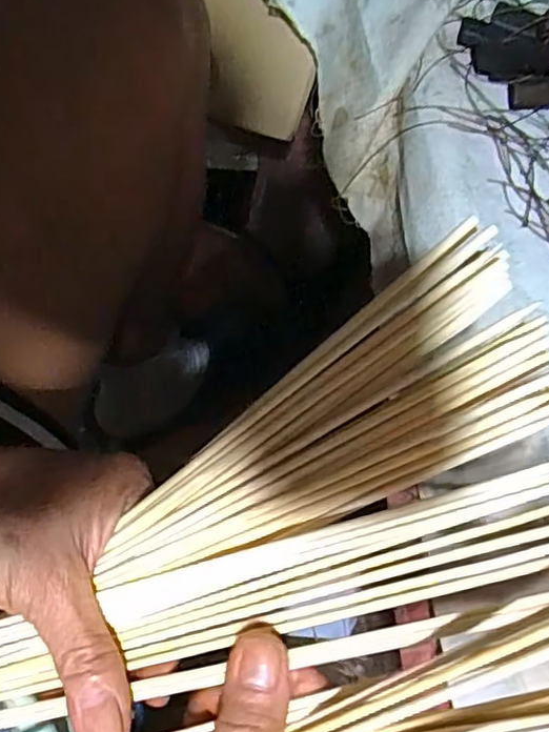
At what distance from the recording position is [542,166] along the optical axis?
13.32 inches

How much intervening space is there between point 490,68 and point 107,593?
1.075 feet

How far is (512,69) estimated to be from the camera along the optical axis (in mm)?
355

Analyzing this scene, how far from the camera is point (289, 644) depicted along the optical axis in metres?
0.21

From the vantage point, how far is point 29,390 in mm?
332

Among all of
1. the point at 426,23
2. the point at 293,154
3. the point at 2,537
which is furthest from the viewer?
the point at 293,154

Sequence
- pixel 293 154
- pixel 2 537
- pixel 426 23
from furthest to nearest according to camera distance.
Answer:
1. pixel 293 154
2. pixel 426 23
3. pixel 2 537

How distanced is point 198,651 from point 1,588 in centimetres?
7.1

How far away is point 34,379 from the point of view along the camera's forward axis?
1.085ft

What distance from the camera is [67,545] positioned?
0.22 metres

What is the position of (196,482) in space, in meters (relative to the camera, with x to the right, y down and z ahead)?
(-0.028, 0.040, 0.219)

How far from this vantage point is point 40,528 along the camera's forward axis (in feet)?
0.71

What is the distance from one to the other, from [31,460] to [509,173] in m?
0.27

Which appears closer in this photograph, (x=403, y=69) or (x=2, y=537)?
(x=2, y=537)

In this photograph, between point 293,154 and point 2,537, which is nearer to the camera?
point 2,537

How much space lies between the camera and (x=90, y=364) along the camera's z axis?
0.36 m

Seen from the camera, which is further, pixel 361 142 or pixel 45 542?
pixel 361 142

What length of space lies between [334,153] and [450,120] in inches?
2.69

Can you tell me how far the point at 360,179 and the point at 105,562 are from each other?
0.896 feet

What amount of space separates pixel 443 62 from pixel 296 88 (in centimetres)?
12.4

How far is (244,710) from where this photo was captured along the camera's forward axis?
7.82 inches

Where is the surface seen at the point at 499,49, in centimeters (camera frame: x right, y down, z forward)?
(12.0, -17.1, 35.7)

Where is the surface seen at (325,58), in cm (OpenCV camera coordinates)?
(3.1, -19.8, 41.3)
